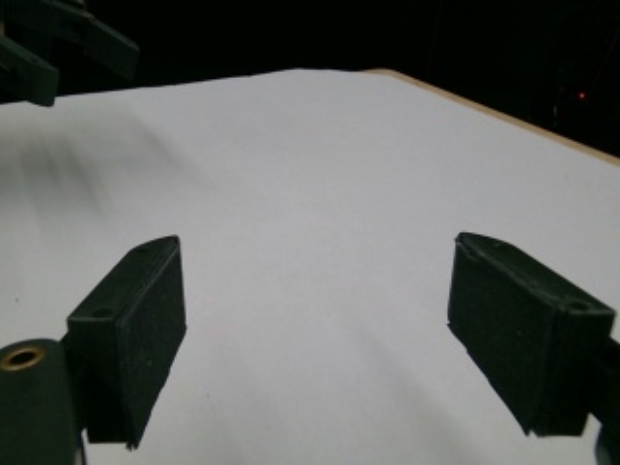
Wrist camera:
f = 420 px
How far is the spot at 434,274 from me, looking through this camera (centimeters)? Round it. Approx. 26 cm.
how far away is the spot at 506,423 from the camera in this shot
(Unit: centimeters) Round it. Approx. 18 cm.
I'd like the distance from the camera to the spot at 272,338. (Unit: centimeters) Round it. Approx. 21 cm.
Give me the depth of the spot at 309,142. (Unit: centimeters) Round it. Approx. 39 cm.
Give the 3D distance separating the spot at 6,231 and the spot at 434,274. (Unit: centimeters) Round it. Approx. 27 cm.
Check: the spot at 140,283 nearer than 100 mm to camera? Yes.
